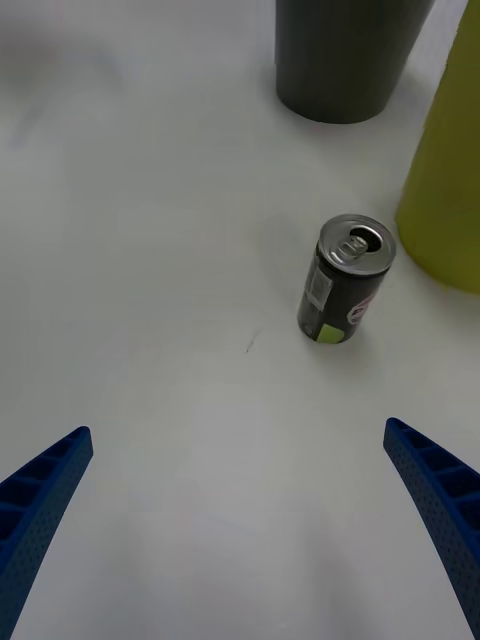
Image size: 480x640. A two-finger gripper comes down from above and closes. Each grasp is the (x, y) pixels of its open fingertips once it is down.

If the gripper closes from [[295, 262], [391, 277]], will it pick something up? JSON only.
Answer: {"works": true}

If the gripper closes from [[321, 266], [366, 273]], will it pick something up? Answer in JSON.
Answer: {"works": false, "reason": "too_narrow"}

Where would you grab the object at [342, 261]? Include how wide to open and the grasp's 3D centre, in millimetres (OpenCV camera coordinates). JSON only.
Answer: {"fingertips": [[297, 250], [392, 291]], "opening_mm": 74, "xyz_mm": [78, -38, 284]}

